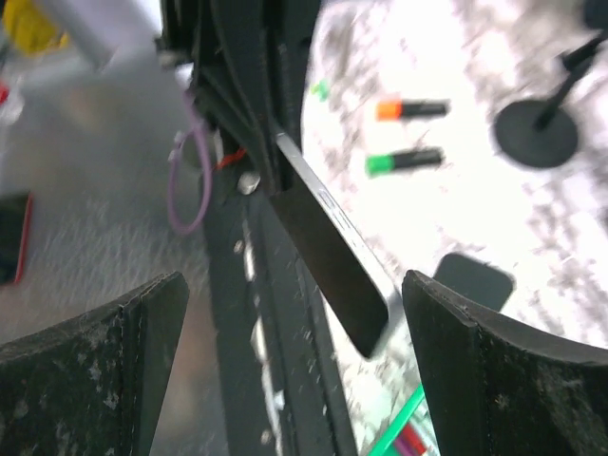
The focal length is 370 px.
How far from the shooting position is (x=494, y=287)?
0.343 meters

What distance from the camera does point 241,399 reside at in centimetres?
45.1

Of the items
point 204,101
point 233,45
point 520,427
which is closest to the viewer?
point 520,427

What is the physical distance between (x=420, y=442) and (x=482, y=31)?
61.9 cm

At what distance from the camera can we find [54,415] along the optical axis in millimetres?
72

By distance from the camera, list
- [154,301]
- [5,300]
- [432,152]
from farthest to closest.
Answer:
[5,300]
[432,152]
[154,301]

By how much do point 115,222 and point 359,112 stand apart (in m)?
0.420

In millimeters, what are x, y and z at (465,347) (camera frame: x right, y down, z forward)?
(38, 28, 90)

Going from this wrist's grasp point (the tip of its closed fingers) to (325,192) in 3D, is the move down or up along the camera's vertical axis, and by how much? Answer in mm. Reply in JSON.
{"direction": "up", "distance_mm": 38}

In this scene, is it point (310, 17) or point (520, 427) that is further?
point (310, 17)

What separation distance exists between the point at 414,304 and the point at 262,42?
13.0cm

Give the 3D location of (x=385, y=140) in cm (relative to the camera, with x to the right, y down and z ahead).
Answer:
(11.8, -13.6, 55.9)

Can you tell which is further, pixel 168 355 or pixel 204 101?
pixel 204 101

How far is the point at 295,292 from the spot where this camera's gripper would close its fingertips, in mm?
350

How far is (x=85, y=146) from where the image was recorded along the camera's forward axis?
651 mm

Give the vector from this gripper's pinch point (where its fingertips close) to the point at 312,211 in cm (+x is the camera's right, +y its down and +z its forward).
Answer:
(0.8, -2.9, 4.0)

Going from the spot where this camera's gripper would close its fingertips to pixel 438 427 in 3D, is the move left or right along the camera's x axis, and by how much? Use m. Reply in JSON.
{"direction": "right", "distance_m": 0.045}

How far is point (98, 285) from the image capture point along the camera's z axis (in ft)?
1.780

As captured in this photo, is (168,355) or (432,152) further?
(432,152)

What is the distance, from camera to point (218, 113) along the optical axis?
21.8 cm

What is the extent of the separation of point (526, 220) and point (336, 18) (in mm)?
474

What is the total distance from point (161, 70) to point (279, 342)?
0.550m

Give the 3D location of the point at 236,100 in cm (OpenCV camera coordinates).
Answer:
(-3.9, -7.1, 20.3)

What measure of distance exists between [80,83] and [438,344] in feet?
2.757

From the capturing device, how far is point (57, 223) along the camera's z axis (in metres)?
0.598

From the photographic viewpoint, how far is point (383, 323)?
163 mm

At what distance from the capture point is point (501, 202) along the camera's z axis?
1.619 feet
